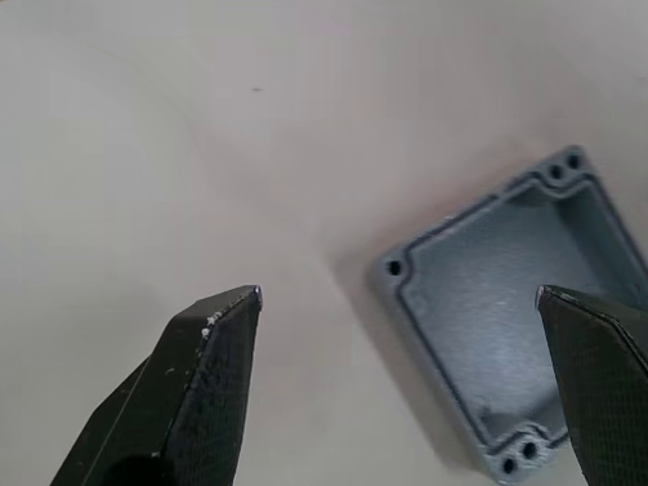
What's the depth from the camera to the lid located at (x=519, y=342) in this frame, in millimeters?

152 mm

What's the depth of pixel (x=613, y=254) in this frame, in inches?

6.2 in

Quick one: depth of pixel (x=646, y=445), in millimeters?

61 mm

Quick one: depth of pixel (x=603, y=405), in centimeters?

7.1 cm

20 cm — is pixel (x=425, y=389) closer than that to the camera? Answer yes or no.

yes

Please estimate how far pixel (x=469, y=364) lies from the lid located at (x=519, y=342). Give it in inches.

0.7 in

